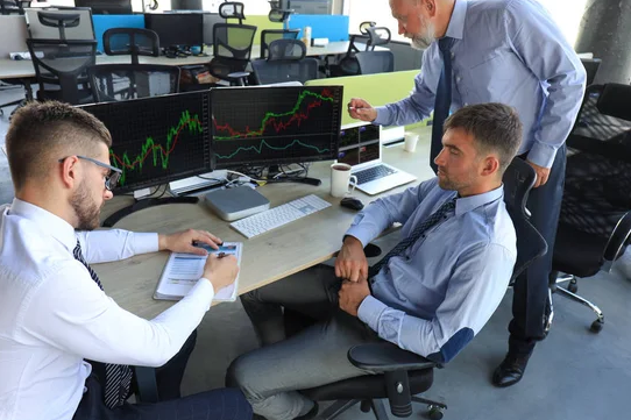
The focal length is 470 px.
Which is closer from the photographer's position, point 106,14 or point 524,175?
point 524,175

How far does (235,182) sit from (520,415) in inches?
64.1

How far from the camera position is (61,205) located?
40.7 inches

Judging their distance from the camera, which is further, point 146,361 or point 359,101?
point 359,101

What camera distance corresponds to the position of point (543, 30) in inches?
69.2

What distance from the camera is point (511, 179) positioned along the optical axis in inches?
63.6

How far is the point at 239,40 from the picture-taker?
5.40m

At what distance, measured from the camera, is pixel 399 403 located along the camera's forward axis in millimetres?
1371

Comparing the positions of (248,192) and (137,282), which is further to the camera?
(248,192)

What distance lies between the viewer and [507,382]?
2.10m

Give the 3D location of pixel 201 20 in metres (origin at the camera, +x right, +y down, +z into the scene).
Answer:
(-1.36, -2.27, 5.68)

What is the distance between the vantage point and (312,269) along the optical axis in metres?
1.87

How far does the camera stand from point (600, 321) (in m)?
2.47

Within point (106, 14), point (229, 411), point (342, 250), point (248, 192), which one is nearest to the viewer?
point (229, 411)

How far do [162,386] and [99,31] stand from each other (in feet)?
16.0

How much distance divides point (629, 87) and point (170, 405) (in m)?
2.58

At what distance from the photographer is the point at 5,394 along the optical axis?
972 millimetres

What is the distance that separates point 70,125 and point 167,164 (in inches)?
31.1

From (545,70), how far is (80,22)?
4.59m

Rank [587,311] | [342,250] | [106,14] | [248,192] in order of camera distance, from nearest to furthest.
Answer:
1. [342,250]
2. [248,192]
3. [587,311]
4. [106,14]

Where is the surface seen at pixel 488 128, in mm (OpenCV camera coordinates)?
(516, -243, 1384)

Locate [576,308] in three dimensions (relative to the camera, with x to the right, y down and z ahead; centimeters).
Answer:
(152, 58, 266)

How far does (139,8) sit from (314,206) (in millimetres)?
8997
